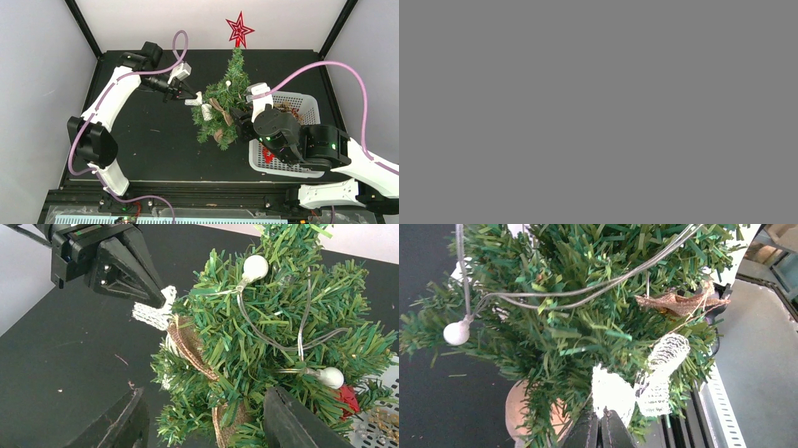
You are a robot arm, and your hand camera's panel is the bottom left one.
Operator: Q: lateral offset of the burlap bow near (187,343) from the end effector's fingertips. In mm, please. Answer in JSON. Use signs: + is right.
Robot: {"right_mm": -13}
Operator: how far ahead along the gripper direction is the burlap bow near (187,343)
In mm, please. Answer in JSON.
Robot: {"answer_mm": 102}
